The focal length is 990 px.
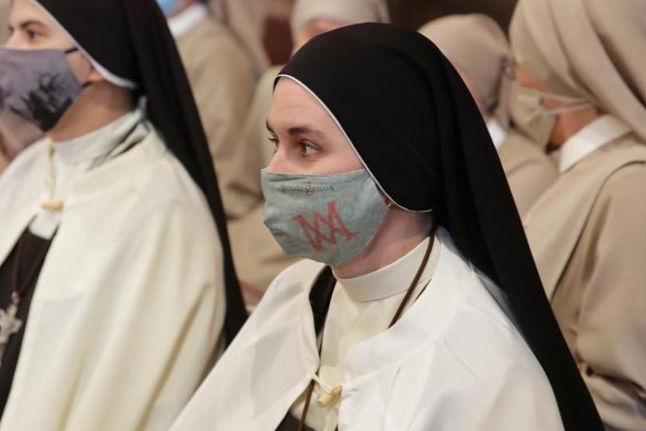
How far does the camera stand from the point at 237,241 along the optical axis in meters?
4.63

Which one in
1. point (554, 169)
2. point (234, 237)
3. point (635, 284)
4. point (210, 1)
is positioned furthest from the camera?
point (210, 1)

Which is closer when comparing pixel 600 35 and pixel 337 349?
pixel 337 349

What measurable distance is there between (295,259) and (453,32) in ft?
4.08

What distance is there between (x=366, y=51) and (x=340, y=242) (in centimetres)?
40

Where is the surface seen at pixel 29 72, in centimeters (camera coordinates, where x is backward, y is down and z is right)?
(-299, -43, -89)

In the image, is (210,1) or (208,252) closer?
(208,252)

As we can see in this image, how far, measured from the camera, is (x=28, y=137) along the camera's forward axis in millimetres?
5764

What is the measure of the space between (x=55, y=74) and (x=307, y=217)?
4.15ft

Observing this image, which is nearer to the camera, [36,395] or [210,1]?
[36,395]

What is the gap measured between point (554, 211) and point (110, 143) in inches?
53.4

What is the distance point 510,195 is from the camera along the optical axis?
205cm

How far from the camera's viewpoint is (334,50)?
203cm

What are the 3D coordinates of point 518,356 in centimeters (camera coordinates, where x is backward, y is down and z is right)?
(-198, 28, 39)

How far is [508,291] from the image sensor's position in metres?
2.01

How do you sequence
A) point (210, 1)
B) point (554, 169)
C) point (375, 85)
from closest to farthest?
1. point (375, 85)
2. point (554, 169)
3. point (210, 1)

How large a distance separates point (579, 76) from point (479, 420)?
1356 millimetres

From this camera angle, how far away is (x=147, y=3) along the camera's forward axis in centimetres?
302

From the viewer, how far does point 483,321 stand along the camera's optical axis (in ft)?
6.58

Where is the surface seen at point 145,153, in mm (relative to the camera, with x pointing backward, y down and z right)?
(-3009, -189, -542)

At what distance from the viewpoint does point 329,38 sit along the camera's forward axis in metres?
2.06

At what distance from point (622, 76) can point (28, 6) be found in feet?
5.89

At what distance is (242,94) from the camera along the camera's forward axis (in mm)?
5175
